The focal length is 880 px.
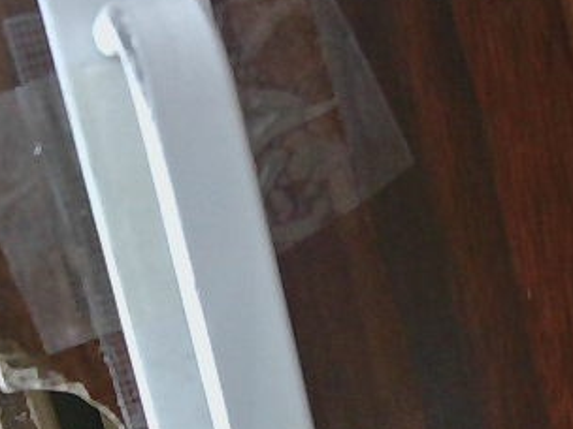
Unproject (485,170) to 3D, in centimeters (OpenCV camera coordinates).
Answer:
(5.7, -1.3, 26.0)

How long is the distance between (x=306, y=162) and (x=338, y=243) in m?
0.02

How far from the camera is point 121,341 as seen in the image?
0.23 meters

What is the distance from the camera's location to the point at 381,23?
0.825ft

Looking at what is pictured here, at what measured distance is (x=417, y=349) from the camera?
25.5cm

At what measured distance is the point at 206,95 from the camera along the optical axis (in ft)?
0.46

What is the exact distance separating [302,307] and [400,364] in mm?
34

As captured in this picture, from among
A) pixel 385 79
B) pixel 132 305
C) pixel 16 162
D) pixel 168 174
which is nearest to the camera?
pixel 168 174

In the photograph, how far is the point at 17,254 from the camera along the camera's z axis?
22.5cm

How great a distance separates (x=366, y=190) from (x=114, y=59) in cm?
10.7

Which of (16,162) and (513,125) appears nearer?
(16,162)

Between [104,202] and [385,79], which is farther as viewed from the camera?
[385,79]

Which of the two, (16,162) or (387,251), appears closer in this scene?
(16,162)

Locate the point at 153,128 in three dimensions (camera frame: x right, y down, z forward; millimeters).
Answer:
(-20, -13, 136)

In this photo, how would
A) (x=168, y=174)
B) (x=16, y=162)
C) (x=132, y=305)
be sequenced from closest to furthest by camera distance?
1. (x=168, y=174)
2. (x=132, y=305)
3. (x=16, y=162)

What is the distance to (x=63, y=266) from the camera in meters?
0.23

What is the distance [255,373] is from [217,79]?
4.7 centimetres

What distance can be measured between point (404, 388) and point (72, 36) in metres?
0.14

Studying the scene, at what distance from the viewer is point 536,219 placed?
264 mm

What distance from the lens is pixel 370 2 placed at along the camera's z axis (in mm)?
251

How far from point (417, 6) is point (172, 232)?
0.463 feet

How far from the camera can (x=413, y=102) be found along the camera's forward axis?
0.834ft

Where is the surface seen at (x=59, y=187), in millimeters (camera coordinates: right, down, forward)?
(-59, -7, 227)
